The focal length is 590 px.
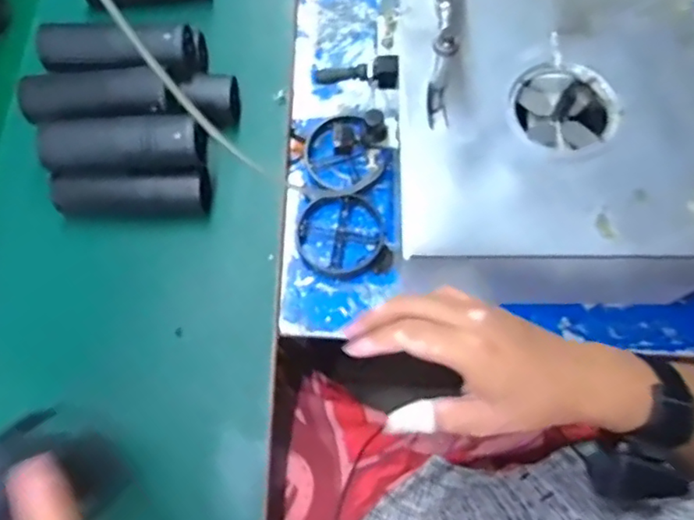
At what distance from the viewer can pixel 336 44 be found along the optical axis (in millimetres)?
774

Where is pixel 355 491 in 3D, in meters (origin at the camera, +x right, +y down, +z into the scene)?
(0.009, 0.255, 0.659)

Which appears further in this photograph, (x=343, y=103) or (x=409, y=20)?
(x=343, y=103)

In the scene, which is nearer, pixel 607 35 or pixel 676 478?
pixel 676 478

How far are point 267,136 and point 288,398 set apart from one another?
319 millimetres

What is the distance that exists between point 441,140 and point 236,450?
38.8 centimetres

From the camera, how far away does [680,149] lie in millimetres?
538

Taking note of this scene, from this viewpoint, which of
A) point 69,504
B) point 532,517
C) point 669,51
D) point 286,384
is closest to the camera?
point 69,504

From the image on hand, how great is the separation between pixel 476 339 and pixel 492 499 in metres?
0.221

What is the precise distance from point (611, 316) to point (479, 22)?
1.138 ft

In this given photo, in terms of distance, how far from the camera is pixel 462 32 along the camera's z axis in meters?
0.566

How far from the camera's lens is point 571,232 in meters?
0.503

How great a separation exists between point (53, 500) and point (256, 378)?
0.968 ft

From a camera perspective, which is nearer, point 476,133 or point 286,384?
point 476,133

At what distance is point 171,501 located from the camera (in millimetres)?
602

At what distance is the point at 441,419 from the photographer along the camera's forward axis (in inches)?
15.86

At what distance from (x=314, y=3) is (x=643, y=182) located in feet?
1.625

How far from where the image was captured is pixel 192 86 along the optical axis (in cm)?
66.7

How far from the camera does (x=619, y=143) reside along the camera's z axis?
528 mm

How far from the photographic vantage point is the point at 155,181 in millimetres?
628

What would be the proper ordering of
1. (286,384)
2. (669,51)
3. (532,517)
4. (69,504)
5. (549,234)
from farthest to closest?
(286,384) → (669,51) → (549,234) → (532,517) → (69,504)

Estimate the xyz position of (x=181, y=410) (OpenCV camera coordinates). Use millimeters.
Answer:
(-175, 158, 625)

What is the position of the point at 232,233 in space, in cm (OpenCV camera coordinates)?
(-13.0, -3.0, 66.8)
